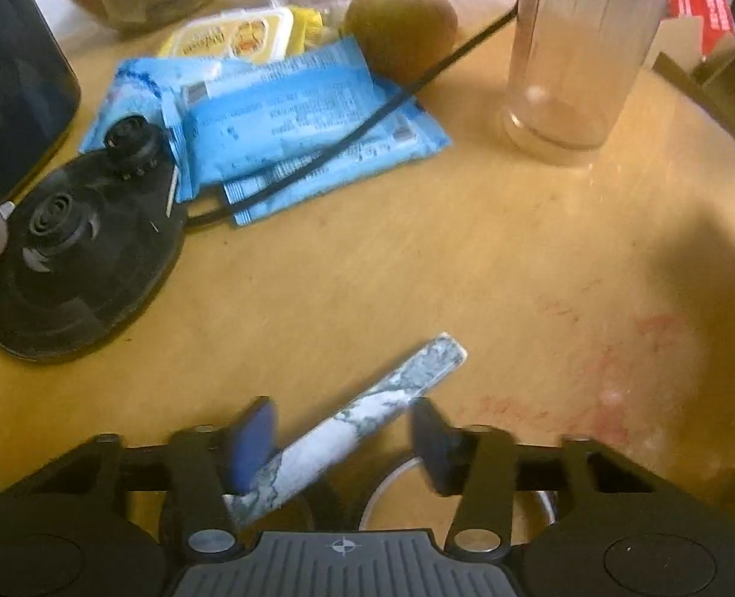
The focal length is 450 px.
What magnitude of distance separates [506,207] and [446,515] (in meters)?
0.141

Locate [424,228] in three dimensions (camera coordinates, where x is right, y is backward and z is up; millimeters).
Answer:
(27, -207, 33)

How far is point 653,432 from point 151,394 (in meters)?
0.213

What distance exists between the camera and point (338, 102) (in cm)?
22.2

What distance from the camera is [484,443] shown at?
0.305 ft

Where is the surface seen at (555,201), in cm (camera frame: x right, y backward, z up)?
(9.3, -20.4, 4.8)

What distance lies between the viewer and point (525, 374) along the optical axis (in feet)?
0.544

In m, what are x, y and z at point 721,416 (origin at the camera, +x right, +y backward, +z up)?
(0.149, -0.139, -0.048)

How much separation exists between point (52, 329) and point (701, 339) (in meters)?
0.301

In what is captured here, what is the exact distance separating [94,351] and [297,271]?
0.113 metres

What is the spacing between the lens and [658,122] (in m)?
0.224

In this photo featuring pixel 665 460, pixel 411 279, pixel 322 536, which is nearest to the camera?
pixel 322 536

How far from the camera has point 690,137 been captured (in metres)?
0.215

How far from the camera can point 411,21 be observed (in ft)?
0.675

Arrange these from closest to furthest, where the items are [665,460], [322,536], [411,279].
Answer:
1. [322,536]
2. [665,460]
3. [411,279]

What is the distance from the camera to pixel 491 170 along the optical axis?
0.720 ft

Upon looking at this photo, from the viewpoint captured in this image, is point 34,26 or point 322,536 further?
point 34,26

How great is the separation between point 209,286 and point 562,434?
17.0cm

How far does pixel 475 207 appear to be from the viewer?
0.685 ft

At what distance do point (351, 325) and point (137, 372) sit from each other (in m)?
0.105

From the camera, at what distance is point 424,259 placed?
199 mm
